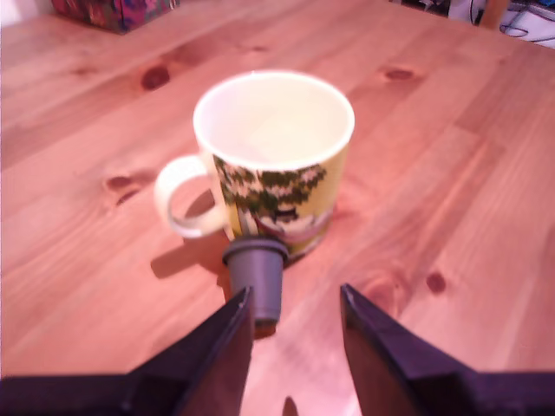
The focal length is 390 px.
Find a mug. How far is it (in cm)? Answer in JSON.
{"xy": [274, 129], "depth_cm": 24.8}
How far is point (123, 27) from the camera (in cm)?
43.0
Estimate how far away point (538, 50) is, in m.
0.416
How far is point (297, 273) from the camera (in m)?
0.231
